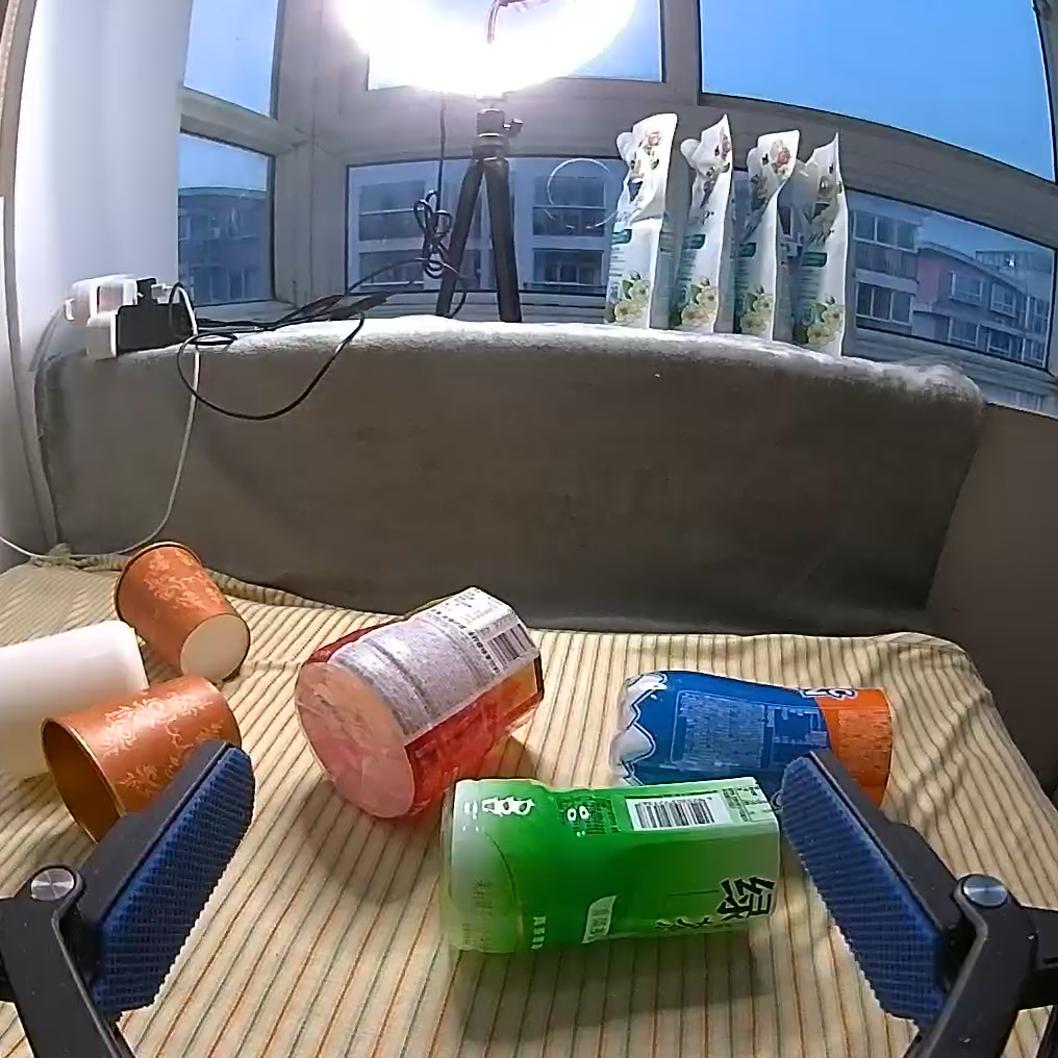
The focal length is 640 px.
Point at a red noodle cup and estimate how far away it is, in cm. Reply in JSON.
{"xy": [391, 763], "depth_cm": 25.1}
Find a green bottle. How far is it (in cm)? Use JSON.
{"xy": [540, 866], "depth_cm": 19.1}
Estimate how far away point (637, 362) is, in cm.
42.2
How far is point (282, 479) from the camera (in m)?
0.488
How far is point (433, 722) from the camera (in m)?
0.253
